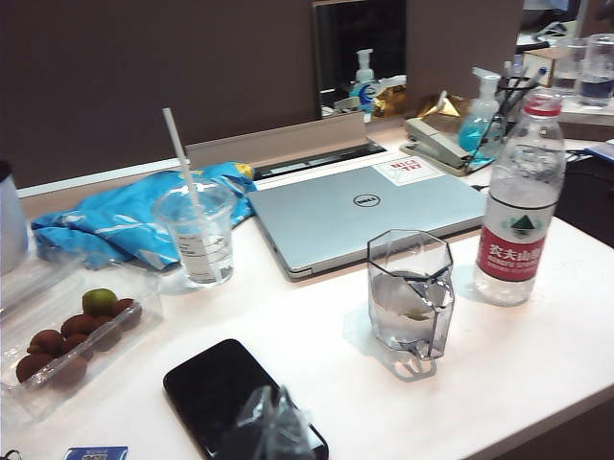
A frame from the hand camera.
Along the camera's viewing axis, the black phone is 400 mm out.
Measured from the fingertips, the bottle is 390 mm away.
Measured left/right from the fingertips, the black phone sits 74 mm left.
